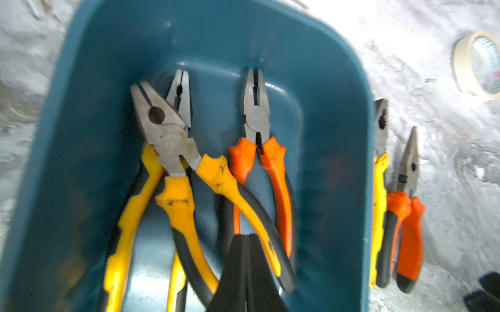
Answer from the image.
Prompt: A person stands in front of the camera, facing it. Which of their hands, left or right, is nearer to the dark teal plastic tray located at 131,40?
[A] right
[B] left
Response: A

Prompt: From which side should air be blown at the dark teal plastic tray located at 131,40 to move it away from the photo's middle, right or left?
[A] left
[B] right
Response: B

